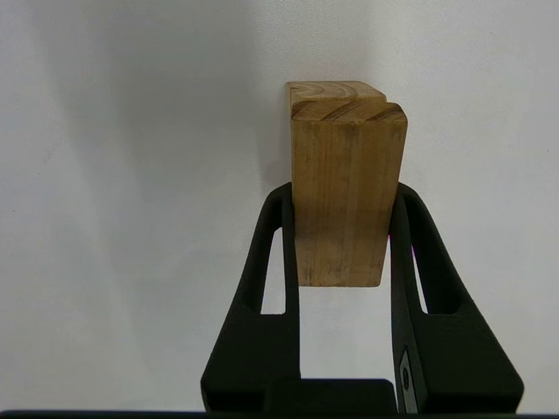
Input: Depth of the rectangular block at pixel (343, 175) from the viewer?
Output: 11.4 cm
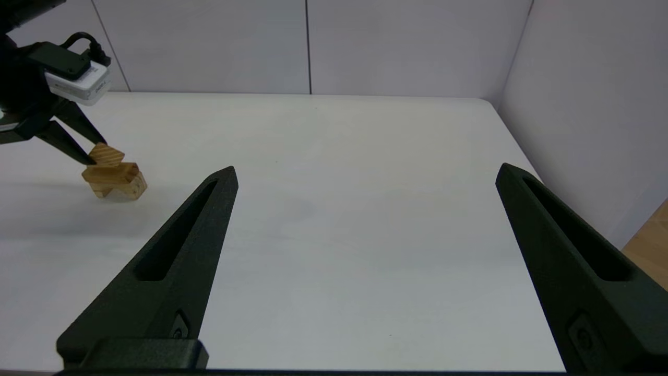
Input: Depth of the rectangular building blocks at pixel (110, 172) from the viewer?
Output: 40.5 cm
